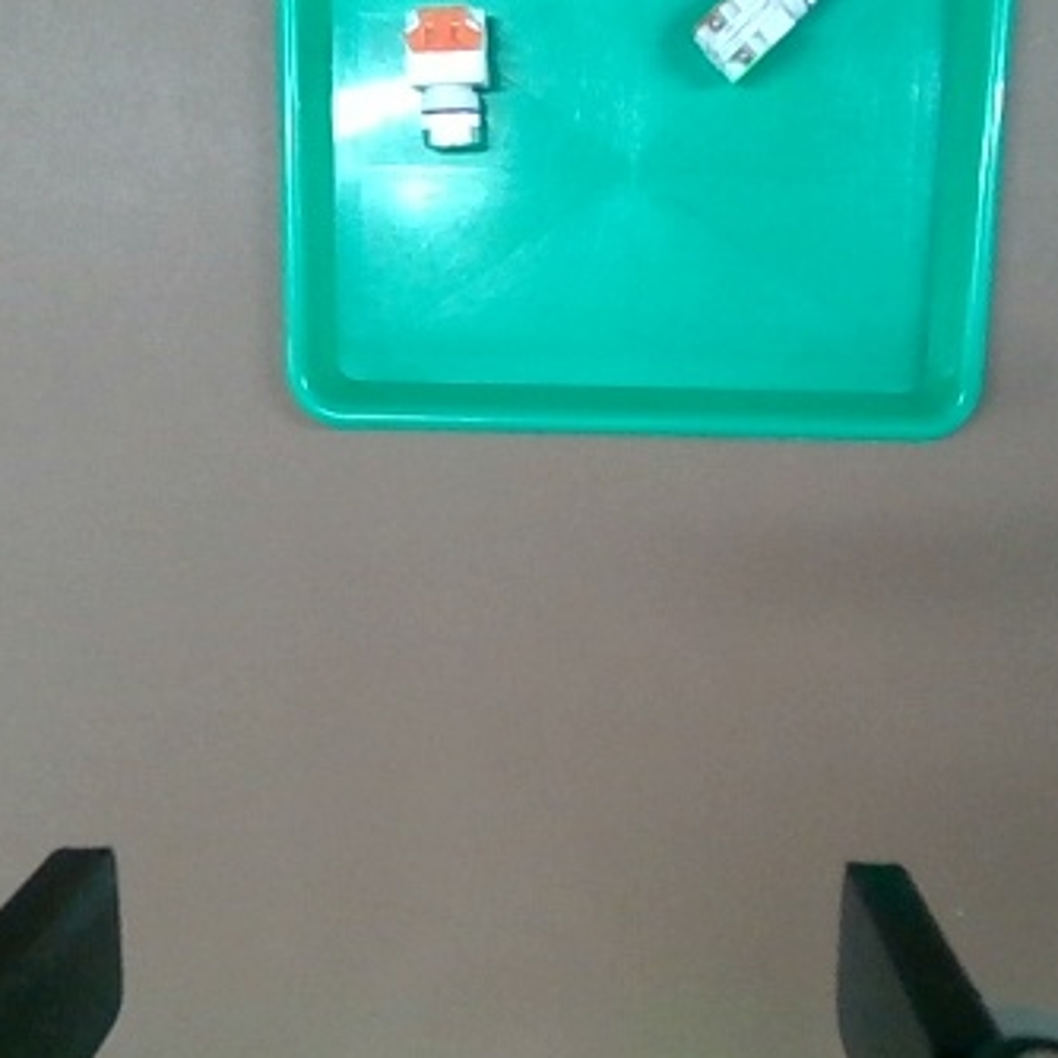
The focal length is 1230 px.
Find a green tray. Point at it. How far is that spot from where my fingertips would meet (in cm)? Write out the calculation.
Where the fingertips would meet: pixel (480, 934), depth ≈ 16.4 cm
Green tray: pixel (644, 410), depth ≈ 60.4 cm
Forward = object depth - fingertip depth = 60.4 - 16.4 = 44.0 cm
Right of the fingertips ≈ 5.3 cm
Down from the fingertips ≈ -9.2 cm
Straight-line distance = √(forward² + right² + down²) = √(44.0² + 5.3² + (-9.2)²) = 45.3 cm
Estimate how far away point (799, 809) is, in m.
0.658
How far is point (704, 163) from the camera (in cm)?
59.5
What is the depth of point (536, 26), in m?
0.585
